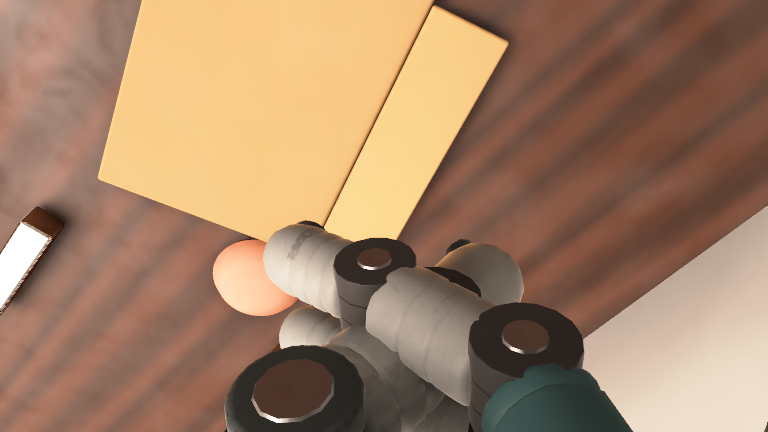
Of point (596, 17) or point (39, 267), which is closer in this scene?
point (596, 17)

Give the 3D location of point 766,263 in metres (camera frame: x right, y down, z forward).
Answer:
(0.572, 0.071, 0.883)

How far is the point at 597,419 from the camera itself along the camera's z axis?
7.7 cm

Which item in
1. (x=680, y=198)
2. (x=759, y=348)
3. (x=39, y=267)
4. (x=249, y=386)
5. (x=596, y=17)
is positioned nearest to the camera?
(x=249, y=386)

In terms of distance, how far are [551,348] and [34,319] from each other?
373 mm

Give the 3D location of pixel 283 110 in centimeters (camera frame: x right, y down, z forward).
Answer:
(-5.0, -5.2, 29.3)

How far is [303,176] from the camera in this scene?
0.311 metres

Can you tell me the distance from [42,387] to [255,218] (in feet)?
0.690

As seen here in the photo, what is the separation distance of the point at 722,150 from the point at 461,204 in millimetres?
139

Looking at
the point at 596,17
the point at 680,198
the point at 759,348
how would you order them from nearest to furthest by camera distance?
the point at 596,17, the point at 680,198, the point at 759,348

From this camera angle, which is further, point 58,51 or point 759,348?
point 759,348

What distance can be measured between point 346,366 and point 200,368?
0.321 meters

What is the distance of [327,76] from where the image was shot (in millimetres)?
284

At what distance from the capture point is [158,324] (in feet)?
1.217

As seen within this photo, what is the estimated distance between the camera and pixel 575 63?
287 millimetres

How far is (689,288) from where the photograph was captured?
966 millimetres

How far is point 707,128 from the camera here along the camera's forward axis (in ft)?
0.999

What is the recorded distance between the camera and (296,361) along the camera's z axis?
102mm

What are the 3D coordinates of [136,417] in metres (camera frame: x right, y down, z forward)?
(-0.173, 0.141, 0.414)

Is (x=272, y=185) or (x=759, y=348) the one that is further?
(x=759, y=348)

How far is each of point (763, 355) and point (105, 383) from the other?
818mm

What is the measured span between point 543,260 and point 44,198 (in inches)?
11.15

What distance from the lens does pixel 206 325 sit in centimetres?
37.1
